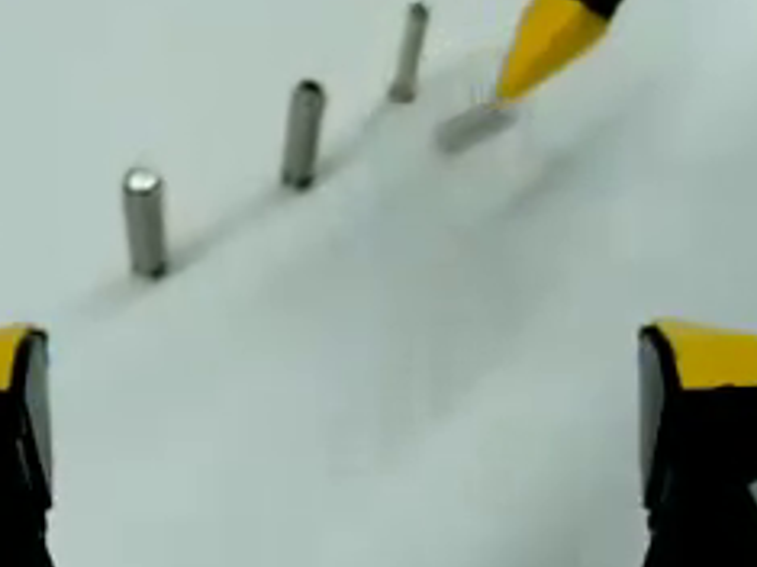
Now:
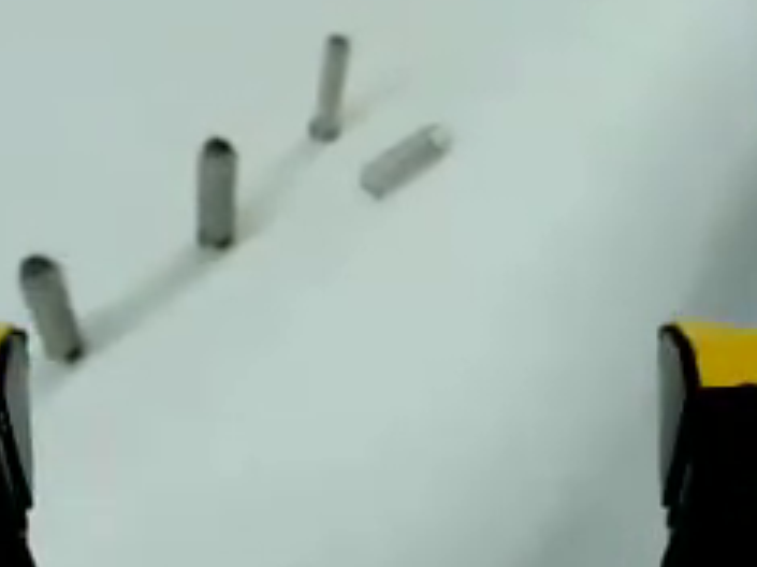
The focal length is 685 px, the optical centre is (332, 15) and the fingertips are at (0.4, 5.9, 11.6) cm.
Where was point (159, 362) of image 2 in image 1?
[236, 289]
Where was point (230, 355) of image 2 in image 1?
[305, 282]
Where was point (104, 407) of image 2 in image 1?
[182, 322]
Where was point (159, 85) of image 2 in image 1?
[248, 41]
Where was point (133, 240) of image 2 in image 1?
[220, 174]
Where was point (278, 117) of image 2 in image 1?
[359, 72]
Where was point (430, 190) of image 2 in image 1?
[498, 152]
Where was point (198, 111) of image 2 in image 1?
[278, 63]
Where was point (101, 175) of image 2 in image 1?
[192, 116]
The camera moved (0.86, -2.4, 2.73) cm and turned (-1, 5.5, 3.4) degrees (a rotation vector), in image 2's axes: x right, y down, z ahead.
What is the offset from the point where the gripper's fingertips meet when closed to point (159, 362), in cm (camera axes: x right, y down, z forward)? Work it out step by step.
Match in image 1: (236, 289)
Lens distortion: too large to triangulate
Estimated depth ≈ 22.9 cm
Right of the camera ≈ -6.5 cm
Down from the camera ≈ 13.1 cm
Offset = (right, down, depth) − fingertips = (-6.5, 13.1, 22.9) − (0.4, 5.9, 11.6) = (-6.9, 7.2, 11.3) cm
Between the fingers? no
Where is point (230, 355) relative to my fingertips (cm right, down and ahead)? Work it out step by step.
Match in image 1: (305, 282)
Lens distortion: too large to triangulate
Estimated depth ≈ 23.6 cm
Right of the camera ≈ -3.9 cm
Down from the camera ≈ 13.0 cm
Offset = (right, down, depth) − fingertips = (-3.9, 13.0, 23.6) − (0.4, 5.9, 11.6) = (-4.3, 7.1, 12.0) cm
Between the fingers? no
